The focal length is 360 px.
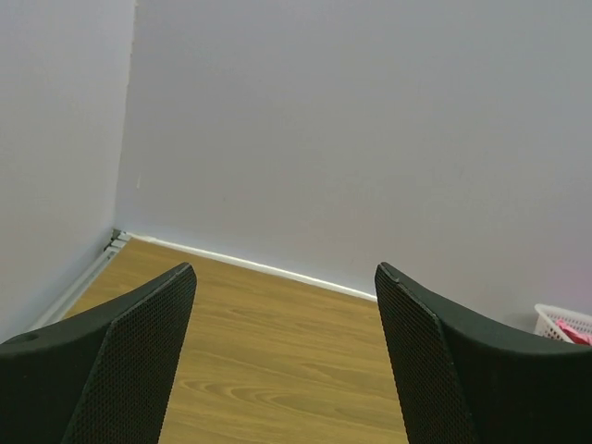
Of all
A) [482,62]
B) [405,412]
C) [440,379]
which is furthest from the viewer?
[482,62]

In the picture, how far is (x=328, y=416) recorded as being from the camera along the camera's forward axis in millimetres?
504

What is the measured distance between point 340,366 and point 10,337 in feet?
1.560

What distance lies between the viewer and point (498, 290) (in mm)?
842

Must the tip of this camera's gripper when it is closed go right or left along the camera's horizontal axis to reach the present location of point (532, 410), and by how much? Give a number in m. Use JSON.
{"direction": "right", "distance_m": 0.043}

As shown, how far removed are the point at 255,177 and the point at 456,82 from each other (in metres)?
0.411

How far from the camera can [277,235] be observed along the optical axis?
775mm

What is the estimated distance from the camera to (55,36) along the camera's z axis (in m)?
0.410

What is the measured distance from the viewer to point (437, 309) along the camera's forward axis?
0.309ft

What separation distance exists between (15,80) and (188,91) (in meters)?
0.313

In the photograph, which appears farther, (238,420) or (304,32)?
(304,32)

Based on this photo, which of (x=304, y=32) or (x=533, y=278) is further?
(x=533, y=278)

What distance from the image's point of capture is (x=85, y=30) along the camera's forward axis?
461 millimetres

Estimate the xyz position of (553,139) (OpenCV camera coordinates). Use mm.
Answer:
(495, -169, 695)

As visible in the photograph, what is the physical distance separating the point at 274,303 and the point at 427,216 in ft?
1.202

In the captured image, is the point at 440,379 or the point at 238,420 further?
the point at 238,420

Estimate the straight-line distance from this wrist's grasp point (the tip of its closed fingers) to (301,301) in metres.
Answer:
0.591

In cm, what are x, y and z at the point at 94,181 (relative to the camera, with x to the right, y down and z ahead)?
(-34.9, -7.7, 61.7)

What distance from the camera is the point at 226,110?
2.190ft

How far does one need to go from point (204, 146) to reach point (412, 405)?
2.163 feet

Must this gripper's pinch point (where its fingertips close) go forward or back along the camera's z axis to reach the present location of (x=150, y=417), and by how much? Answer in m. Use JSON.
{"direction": "back", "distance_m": 0.043}

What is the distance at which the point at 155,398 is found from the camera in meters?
0.110

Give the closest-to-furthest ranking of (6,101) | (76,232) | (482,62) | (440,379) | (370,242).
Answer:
(440,379) → (6,101) → (76,232) → (482,62) → (370,242)

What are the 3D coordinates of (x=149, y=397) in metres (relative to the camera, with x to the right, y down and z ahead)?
(-0.044, 0.050, 0.106)

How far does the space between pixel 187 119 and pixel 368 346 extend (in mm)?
539

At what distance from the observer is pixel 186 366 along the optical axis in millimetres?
502

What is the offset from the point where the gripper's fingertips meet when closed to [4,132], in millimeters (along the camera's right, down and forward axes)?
(-299, -116, 222)
